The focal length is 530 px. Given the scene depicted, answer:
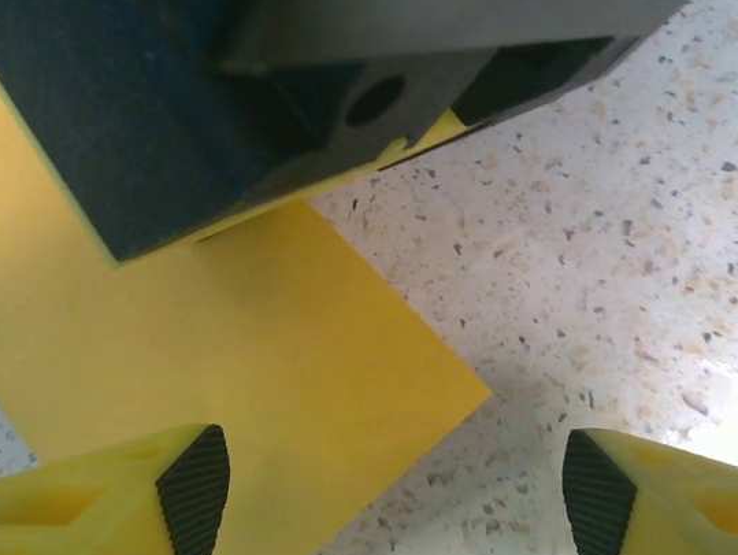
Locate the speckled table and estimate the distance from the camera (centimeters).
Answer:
(662, 244), 11.5 centimeters

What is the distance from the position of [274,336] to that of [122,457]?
52mm

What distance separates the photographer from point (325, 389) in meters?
0.125

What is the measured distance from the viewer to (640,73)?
4.69 inches

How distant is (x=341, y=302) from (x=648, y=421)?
72mm

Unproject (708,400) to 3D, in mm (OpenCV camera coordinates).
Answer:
(72, 26, 111)

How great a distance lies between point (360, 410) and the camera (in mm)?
123

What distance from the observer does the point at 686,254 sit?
11.4 cm

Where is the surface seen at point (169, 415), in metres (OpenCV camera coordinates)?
(-0.048, 0.033, 0.130)

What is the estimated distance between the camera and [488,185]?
12.3cm

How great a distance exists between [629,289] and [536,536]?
5.7 cm

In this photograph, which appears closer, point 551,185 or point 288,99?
point 288,99

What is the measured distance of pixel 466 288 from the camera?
121 mm

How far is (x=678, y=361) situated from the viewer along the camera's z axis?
11.3cm

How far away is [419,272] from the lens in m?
0.123

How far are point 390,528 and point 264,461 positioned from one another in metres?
0.032

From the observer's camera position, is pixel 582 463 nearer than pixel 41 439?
Yes

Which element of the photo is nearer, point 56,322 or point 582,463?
point 582,463
